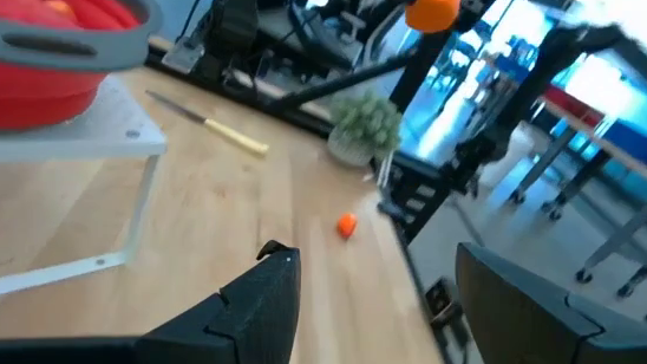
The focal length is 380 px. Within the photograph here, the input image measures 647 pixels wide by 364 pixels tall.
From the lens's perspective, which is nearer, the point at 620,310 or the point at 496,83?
the point at 620,310

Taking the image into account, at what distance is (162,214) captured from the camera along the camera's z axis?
0.425 meters

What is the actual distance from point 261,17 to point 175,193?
34.69 inches

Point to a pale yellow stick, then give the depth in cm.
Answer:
[227, 129], 62.6 cm

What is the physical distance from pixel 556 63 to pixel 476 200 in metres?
2.959

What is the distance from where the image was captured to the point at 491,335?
0.272ft

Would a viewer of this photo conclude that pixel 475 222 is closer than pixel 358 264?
No

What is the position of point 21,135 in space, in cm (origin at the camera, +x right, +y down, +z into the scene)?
(-17.4, -2.7, 22.8)

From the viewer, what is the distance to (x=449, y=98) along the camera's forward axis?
16.466 ft

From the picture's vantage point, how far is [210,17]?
2.307 ft

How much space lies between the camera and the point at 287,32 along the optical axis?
1.136 metres

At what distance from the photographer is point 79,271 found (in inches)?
12.85

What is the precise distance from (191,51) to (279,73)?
0.368 m

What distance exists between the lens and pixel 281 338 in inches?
3.27

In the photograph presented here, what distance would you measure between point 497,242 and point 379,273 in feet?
9.178

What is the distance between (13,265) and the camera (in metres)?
0.308

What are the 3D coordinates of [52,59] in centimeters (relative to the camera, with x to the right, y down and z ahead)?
(-11.2, -5.0, 16.3)

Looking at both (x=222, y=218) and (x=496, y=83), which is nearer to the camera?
(x=222, y=218)
